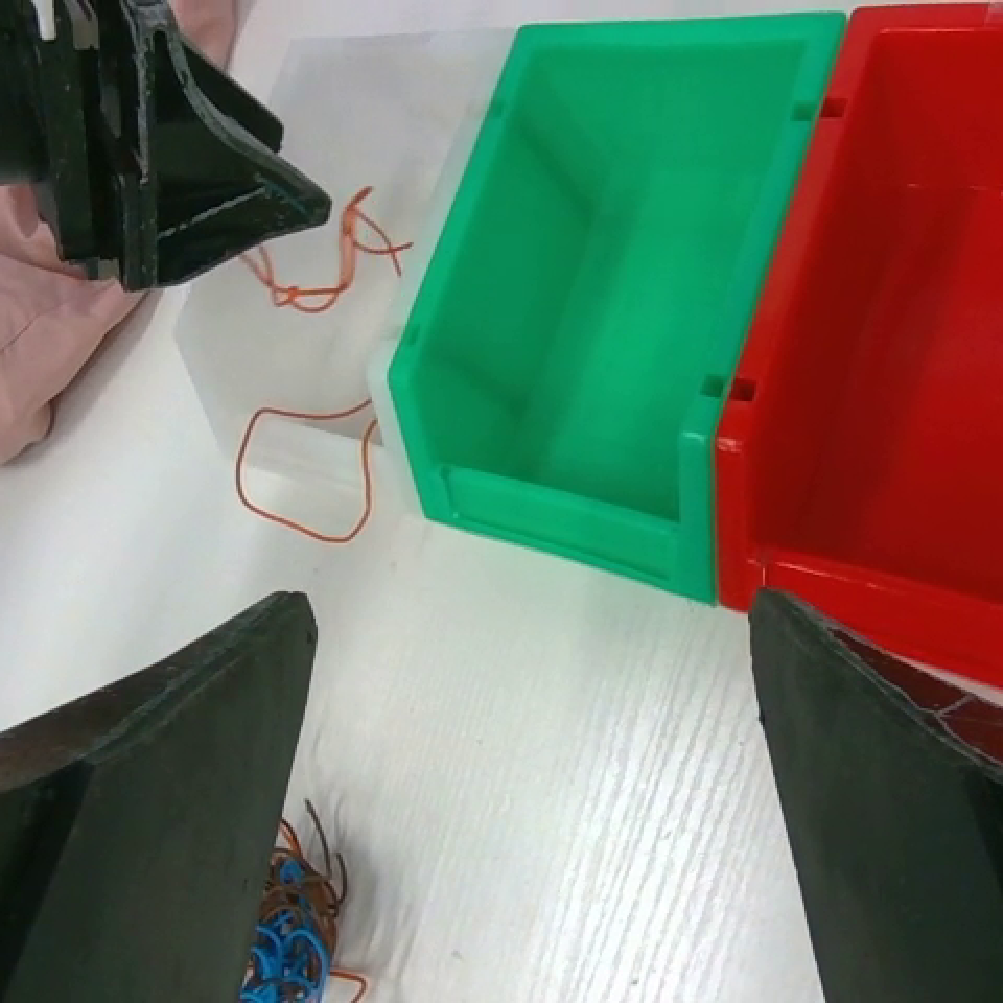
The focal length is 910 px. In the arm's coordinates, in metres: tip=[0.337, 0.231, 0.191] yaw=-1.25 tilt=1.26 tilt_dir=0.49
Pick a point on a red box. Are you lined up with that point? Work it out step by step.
Red box: at (997, 460)
Going straight down, the gripper lands at: (776, 709)
Error right in the picture: about 0.077 m
Error up in the picture: about 0.074 m
Picture right, in the arm's axes = (cos(yaw), sin(yaw)) = (cos(-1.25), sin(-1.25)) = (0.315, -0.949)
Picture up, in the arm's axes = (-sin(yaw), cos(yaw)) = (0.949, 0.315)
Move = error right * picture right + error up * picture up = 0.077 * (0.315, -0.949) + 0.074 * (0.949, 0.315) = (0.094, -0.050) m
Target = tip + move = (0.337, 0.231) + (0.094, -0.050) = (0.431, 0.181) m
Distance to move = sqrt(0.094^2 + (-0.050)^2) = 0.106 m
Lined up (within 0.02 m)? 0.106 >= 0.02, so no
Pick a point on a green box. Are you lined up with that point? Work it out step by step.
Green box: at (567, 356)
Going straight down, the gripper lands at: (776, 709)
Error right in the picture: about -0.072 m
Error up in the picture: about 0.146 m
Picture right, in the arm's axes = (cos(yaw), sin(yaw)) = (cos(-1.25), sin(-1.25)) = (0.315, -0.949)
Picture up, in the arm's axes = (-sin(yaw), cos(yaw)) = (0.949, 0.315)
Move = error right * picture right + error up * picture up = -0.072 * (0.315, -0.949) + 0.146 * (0.949, 0.315) = (0.116, 0.114) m
Target = tip + move = (0.337, 0.231) + (0.116, 0.114) = (0.453, 0.345) m
Distance to move = sqrt(0.116^2 + 0.114^2) = 0.163 m
Lined up (within 0.02 m)? 0.163 >= 0.02, so no
